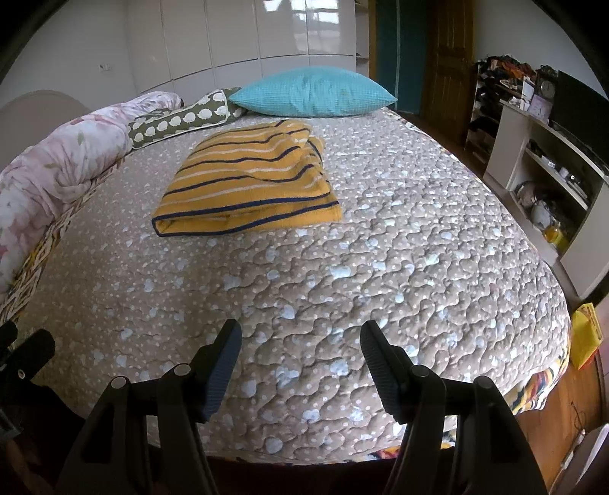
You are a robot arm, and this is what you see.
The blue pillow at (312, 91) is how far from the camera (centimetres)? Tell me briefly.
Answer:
Depth: 46.2 cm.
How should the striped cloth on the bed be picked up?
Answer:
Grasp a raised fold of the fabric gently and lift it slowly so that it does not drag across the bed.
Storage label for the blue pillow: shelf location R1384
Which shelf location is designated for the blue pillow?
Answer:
The blue pillow is designated for shelf location R1384.
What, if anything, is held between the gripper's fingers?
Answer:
Nothing; the fingers are empty.
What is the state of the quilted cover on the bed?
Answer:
Spread out over the bed.
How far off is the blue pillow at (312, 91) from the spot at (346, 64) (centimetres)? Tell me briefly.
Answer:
That's roughly 171.6 cm.
